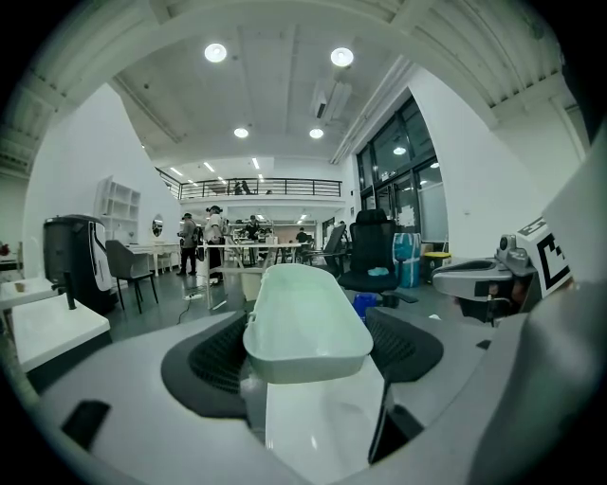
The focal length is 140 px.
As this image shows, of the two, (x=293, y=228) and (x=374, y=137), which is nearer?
(x=374, y=137)

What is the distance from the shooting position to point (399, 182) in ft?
11.034

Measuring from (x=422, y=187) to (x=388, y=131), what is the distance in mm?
2321

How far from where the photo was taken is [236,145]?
16.568 feet

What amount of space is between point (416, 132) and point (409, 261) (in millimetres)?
3332

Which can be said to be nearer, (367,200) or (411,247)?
(411,247)

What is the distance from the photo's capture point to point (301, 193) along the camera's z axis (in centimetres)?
592.4

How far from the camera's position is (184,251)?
2.897 meters

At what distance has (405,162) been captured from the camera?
10.037 ft

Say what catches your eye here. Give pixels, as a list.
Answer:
- tub [305, 323]

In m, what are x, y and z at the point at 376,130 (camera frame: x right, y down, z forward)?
(2.349, -3.698, 3.718)

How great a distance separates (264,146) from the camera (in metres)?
5.311

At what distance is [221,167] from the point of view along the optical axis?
5873 millimetres

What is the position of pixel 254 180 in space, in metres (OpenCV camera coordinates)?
(-2.200, -2.726, 5.836)

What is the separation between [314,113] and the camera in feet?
13.179

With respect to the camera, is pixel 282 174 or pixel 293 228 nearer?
pixel 282 174

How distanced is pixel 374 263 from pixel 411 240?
1111 millimetres

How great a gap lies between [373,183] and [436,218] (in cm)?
259.5
